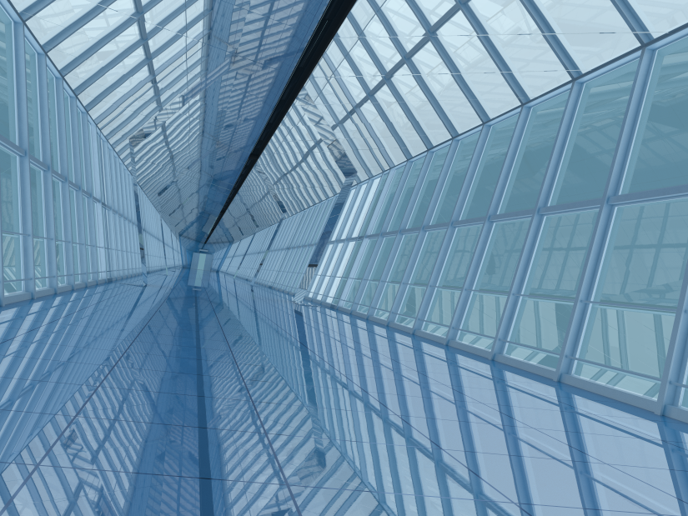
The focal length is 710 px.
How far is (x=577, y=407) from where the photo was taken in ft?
23.5

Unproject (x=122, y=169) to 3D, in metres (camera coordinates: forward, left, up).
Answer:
(22.24, 6.91, 2.65)

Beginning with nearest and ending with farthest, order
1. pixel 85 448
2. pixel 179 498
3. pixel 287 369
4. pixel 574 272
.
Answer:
pixel 179 498 → pixel 85 448 → pixel 287 369 → pixel 574 272

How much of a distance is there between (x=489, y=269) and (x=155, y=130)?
1787cm

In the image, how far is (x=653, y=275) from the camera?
38.4m

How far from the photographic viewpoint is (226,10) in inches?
321

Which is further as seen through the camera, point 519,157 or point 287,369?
point 519,157

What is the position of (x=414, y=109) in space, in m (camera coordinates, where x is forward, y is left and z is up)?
(13.26, -1.35, 2.71)

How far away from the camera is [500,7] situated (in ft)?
24.4

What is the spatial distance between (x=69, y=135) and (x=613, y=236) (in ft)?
86.9

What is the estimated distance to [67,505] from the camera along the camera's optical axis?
9.17 feet

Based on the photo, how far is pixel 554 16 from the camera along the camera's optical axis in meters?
7.93

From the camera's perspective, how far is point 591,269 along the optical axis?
9.46m

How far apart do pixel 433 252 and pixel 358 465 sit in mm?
29052

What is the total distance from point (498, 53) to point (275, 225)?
49834 millimetres

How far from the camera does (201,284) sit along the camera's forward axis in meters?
31.5

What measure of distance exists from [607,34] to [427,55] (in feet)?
7.82

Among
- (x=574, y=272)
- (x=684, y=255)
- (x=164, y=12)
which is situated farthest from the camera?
(x=684, y=255)

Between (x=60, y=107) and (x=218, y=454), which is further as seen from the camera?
(x=60, y=107)

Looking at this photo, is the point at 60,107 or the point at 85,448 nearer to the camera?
the point at 85,448

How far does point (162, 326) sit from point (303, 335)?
2287 mm

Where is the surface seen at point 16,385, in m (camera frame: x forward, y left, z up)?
(4.76, 2.00, -0.74)

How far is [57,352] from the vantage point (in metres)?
6.40
